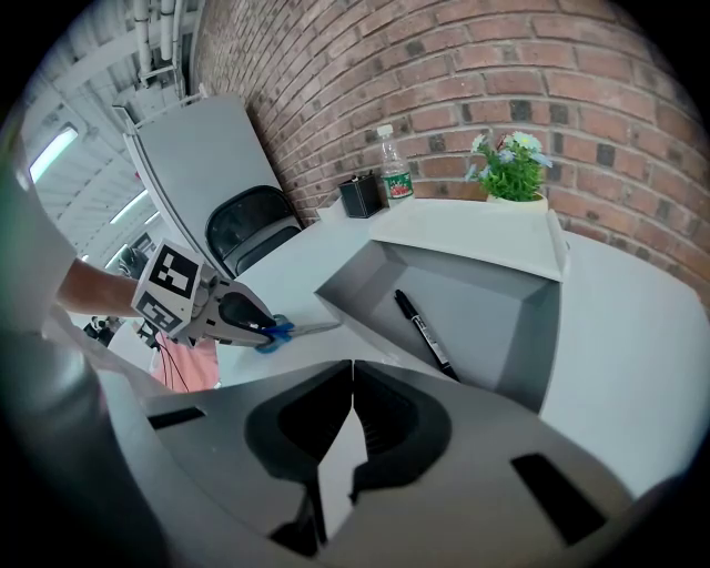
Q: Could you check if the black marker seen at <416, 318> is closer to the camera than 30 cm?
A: Yes.
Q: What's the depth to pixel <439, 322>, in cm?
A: 18 cm.
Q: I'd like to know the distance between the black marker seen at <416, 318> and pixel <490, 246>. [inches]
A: 4 in.
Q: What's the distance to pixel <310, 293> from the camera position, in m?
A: 0.31 m.
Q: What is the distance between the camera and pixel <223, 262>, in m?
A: 0.63 m.
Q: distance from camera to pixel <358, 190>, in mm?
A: 449 mm.
